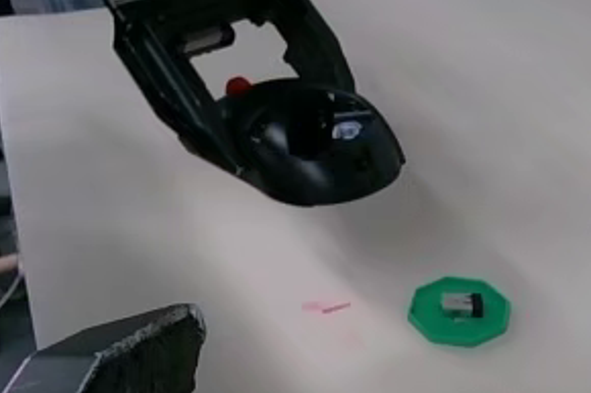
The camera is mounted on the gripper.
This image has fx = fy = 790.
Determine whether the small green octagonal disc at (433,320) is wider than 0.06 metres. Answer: No.
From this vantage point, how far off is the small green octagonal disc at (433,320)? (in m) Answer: 0.365
